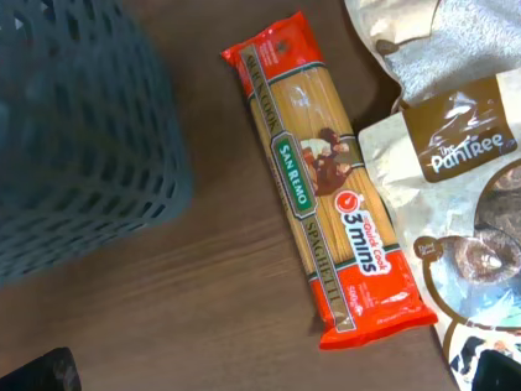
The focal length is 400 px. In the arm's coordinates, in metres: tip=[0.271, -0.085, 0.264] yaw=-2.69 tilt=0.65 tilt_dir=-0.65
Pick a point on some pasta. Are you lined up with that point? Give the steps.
Pasta: pixel (370, 305)
Where the gripper would land if lowered straight down: (377, 305)
Error right in the image ≈ -0.006 m
Error up in the image ≈ 0.001 m
Image right, in the arm's axes = (cos(yaw), sin(yaw)) = (cos(-2.69), sin(-2.69)) = (-0.900, -0.436)
Image up, in the arm's axes = (-sin(yaw), cos(yaw)) = (0.436, -0.900)
Move = error right × image right + error up × image up = -0.006 × (-0.900, -0.436) + 0.001 × (0.436, -0.900) = (0.006, 0.002) m
Target = tip + move = (0.271, -0.085) + (0.006, 0.002) = (0.277, -0.083) m
Distance to move = √(0.006² + 0.002²) = 0.006 m
Lined up (within 0.02 m)? 0.006 < 0.02, so yes
